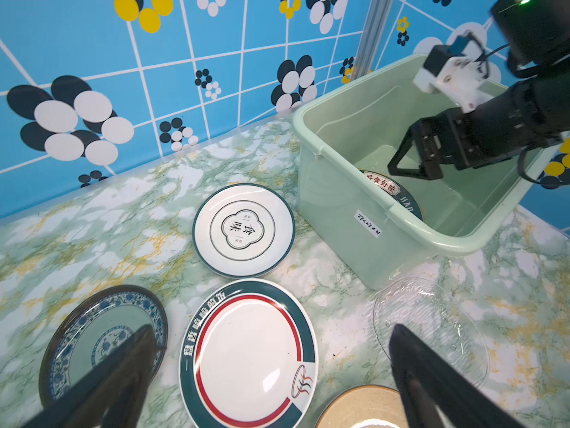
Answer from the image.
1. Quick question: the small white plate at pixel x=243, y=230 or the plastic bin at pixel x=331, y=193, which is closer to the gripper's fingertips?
the plastic bin
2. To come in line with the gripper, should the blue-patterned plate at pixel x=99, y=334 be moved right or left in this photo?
right
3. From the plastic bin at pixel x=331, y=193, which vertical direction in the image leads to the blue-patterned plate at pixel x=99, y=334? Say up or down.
down
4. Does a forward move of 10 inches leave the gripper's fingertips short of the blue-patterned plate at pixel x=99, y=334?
no
